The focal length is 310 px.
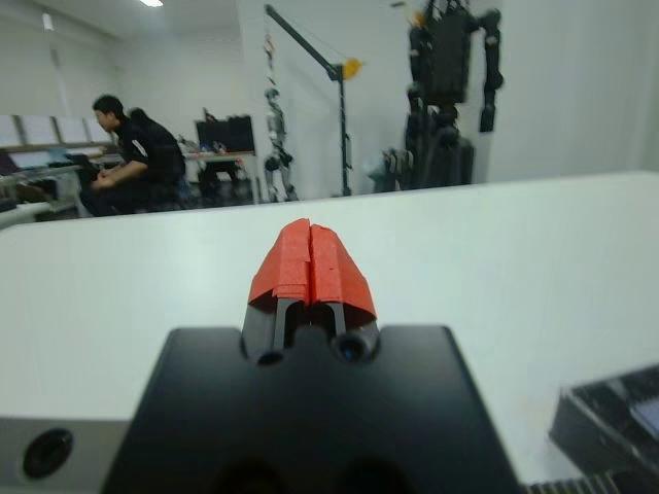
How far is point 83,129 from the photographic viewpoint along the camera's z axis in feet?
13.01

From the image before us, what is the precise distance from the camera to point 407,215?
52.9cm

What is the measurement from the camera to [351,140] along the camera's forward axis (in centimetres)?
351.6

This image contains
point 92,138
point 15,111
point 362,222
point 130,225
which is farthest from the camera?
point 92,138

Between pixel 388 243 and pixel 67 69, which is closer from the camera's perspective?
pixel 388 243

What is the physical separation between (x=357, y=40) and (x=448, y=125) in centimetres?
133.0

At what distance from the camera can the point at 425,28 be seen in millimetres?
2301

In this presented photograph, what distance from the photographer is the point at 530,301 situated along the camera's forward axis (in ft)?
0.78

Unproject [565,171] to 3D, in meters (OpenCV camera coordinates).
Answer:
(2.342, -0.802, 2.805)

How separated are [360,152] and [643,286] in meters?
3.57

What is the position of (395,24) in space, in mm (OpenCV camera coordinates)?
(845, -2309, 3023)

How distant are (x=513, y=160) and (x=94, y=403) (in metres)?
3.47

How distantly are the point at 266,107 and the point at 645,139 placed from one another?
3597mm

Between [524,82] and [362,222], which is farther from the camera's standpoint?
[524,82]

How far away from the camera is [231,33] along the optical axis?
3879 millimetres

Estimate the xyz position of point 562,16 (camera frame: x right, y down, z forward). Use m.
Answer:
(2.028, -1.943, 2.380)

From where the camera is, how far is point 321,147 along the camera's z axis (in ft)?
11.72

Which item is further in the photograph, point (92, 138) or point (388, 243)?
point (92, 138)

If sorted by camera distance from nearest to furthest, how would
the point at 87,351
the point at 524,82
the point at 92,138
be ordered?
the point at 87,351 < the point at 524,82 < the point at 92,138

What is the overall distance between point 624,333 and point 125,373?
314mm

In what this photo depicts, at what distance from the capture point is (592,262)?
0.969 ft

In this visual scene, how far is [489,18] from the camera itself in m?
2.19

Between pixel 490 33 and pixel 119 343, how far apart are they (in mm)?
3027
